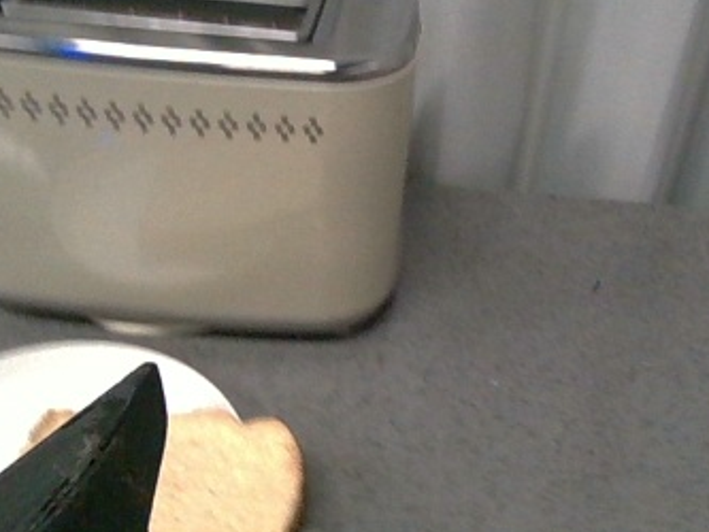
<question>Is it an upward or downward move in the gripper's image to point at the bread? Reply in plain English.</question>
<answer>As shown by the wrist cam, the gripper reaches the bread in aim by moving down.</answer>
<question>How far does the camera sit from the toaster? In mm, please. A rough figure will do. Reply in plain English.</question>
<answer>The toaster lies at roughly 403 mm from the camera.</answer>
<question>How far forward until the jaws are level with the bread? In mm, please. A rough figure will do. Reply in plain English.</question>
<answer>Looking down the gripper's axis, the fingertips are behind the bread by 183 mm.</answer>
<question>Tell me whether the bread sits left of the fingers. True or false?</question>
<answer>true</answer>
<question>Which way is the toaster from the gripper, left or right? Reply in plain English.</question>
<answer>From the hand's current position, the toaster is to the left.</answer>
